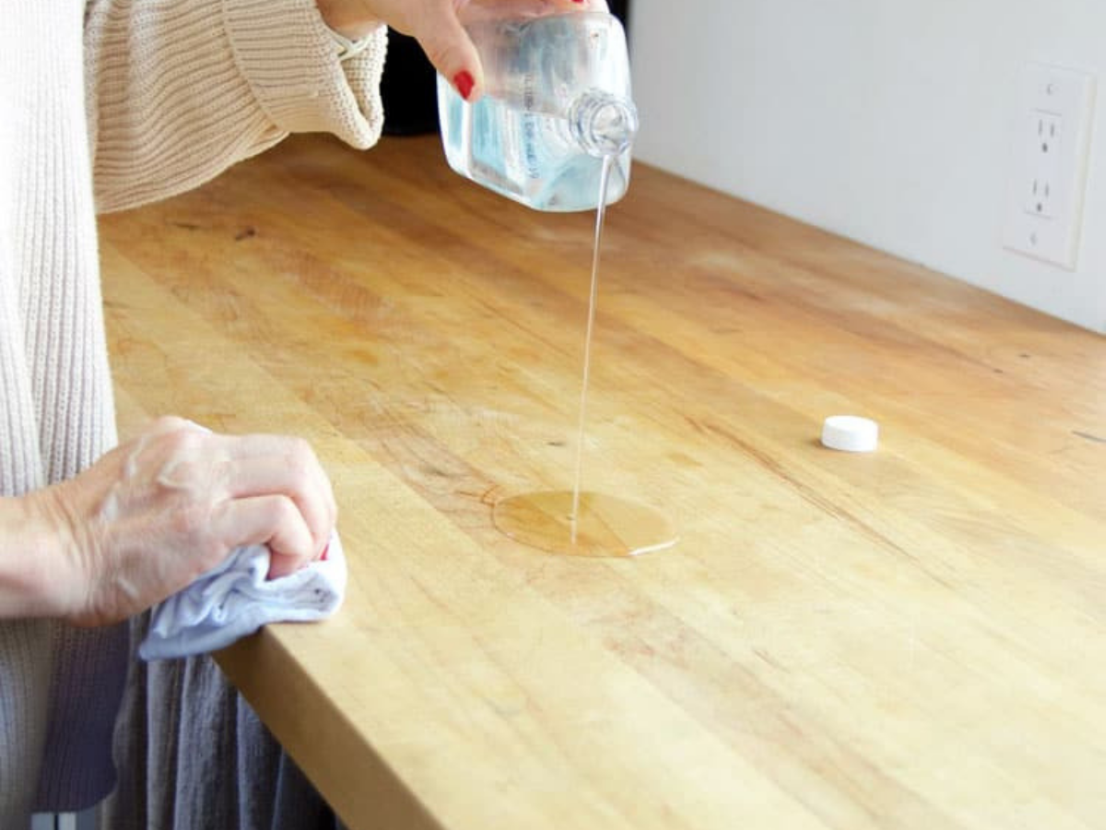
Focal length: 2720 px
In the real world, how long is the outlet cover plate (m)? 0.12
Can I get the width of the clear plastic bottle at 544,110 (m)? 0.10
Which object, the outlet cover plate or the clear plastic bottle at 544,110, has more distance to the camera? outlet cover plate
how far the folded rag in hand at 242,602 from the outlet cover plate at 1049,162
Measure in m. 0.71
